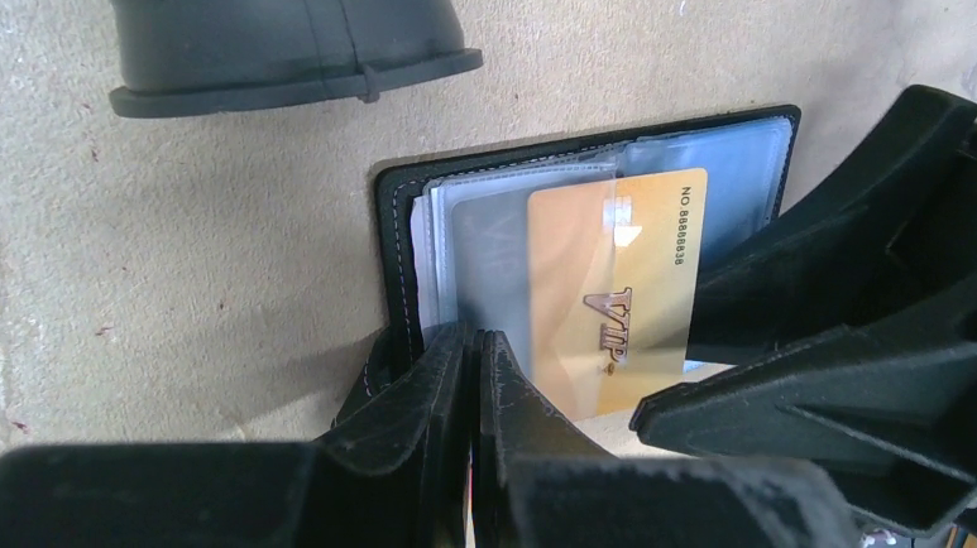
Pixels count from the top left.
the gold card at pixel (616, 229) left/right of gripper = Right.
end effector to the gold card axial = 2.7 cm.
